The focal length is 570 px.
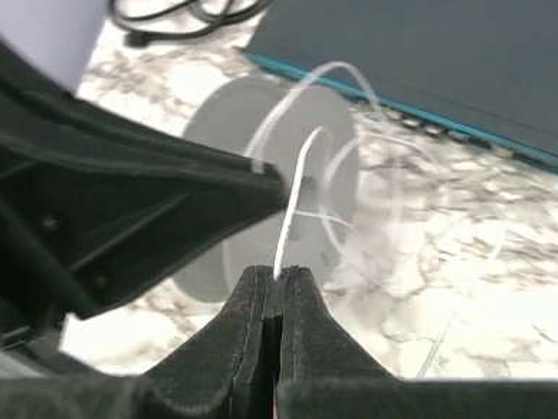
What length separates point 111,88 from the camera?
753 millimetres

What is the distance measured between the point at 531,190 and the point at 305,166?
20.1 cm

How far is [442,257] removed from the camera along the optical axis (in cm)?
50.2

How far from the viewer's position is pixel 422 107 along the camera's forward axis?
498 millimetres

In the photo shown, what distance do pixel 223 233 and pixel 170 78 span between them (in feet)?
1.76

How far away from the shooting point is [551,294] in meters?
0.45

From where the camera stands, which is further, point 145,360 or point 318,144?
point 145,360

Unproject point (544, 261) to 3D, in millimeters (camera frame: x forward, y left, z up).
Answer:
(462, -222, -43)

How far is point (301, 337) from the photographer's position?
0.308 feet

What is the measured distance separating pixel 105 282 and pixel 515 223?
381 mm

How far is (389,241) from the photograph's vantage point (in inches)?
20.81

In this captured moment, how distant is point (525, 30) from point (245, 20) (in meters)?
0.33

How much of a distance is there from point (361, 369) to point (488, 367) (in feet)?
1.41

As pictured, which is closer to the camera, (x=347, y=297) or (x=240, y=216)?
(x=240, y=216)

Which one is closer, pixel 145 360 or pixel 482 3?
pixel 482 3

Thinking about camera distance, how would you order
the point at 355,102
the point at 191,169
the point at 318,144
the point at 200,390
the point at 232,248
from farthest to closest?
the point at 355,102 → the point at 318,144 → the point at 232,248 → the point at 191,169 → the point at 200,390

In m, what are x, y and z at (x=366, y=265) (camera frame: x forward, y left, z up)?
(0.534, -0.083, -0.053)

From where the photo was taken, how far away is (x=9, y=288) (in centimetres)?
18.9

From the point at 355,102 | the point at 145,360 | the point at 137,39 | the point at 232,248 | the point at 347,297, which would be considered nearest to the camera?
the point at 232,248

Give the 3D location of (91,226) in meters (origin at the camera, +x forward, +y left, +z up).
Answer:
(0.200, 0.065, -0.006)

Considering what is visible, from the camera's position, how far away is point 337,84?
54.5 cm

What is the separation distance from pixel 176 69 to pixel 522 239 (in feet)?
1.49

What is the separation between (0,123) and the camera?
167mm
